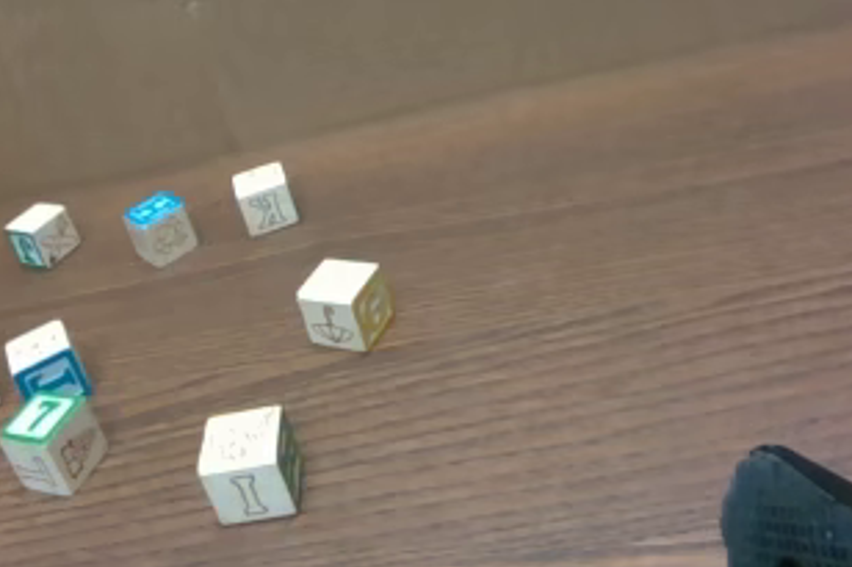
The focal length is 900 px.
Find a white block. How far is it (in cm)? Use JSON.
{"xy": [247, 463], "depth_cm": 32.6}
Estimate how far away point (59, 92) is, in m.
0.67
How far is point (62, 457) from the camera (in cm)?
37.6
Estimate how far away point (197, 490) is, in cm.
36.4
